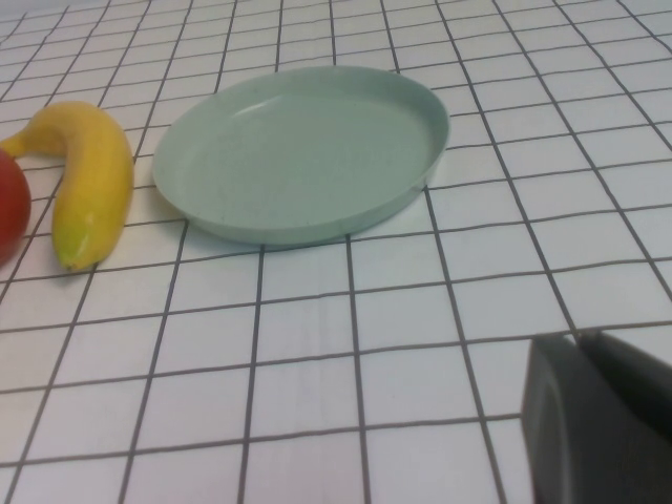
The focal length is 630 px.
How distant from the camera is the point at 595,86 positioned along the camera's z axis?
0.41 m

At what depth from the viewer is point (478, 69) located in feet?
1.46

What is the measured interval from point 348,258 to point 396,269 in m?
0.03

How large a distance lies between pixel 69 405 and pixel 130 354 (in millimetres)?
33

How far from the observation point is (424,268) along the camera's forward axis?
0.31 meters

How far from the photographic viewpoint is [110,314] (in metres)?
0.32

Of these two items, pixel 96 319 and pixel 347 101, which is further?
pixel 347 101

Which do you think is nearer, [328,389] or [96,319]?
[328,389]

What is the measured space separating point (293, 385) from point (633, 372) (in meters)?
0.18

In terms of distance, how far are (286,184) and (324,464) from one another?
0.18m

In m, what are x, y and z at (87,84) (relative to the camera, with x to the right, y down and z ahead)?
(-0.193, -0.141, 0.513)

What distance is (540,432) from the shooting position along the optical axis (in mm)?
109

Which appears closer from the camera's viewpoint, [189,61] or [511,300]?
[511,300]

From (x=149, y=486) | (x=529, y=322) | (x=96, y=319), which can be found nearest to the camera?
(x=149, y=486)

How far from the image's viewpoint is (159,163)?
1.255 ft

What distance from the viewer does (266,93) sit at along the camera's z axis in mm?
442

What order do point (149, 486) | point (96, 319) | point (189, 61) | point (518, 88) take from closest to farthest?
point (149, 486) → point (96, 319) → point (518, 88) → point (189, 61)

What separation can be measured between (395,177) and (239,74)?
193mm

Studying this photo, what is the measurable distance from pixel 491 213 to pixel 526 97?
0.12 m

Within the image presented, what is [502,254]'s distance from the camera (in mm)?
309

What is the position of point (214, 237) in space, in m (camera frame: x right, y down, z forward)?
(-0.062, -0.012, 0.348)

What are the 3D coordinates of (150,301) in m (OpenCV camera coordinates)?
(-0.088, 0.021, 0.317)

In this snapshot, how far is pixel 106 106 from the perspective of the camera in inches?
18.87
